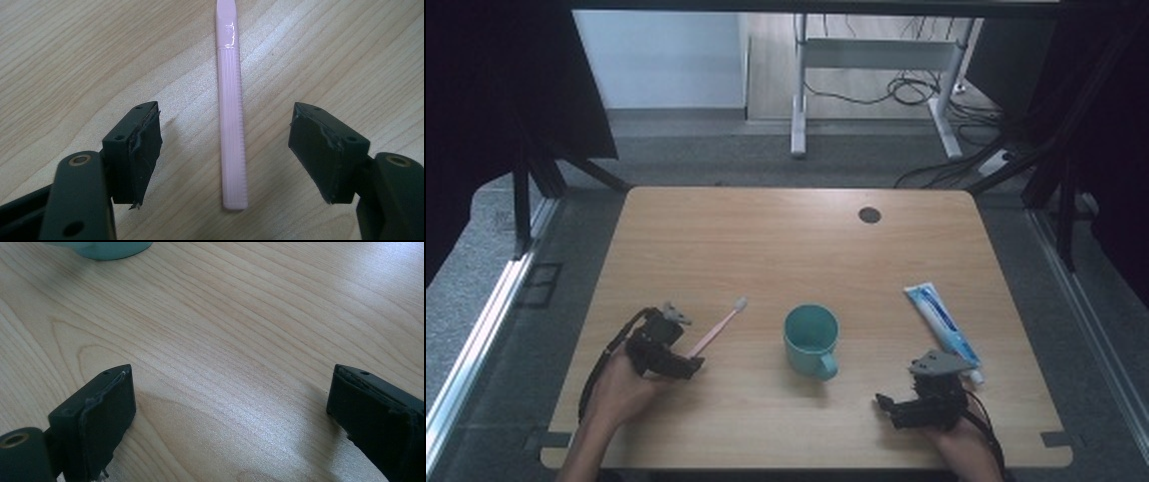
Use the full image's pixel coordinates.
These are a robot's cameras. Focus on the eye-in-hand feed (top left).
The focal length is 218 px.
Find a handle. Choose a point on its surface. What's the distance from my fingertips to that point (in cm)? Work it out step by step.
Where the fingertips would meet: at (231, 124), depth ≈ 11.2 cm
Handle: at (232, 124), depth ≈ 11.5 cm
Ahead = object depth - fingertip depth = 11.5 - 11.2 = 0.3 cm
Right of the fingertips ≈ 0.1 cm
Down from the fingertips ≈ 0.0 cm
Straight-line distance = √(ahead² + right² + down²) = √(0.3² + 0.1² + 0.0²) = 0.3 cm
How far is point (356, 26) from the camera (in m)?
0.13
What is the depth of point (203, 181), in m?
0.12
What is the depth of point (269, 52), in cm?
12.5
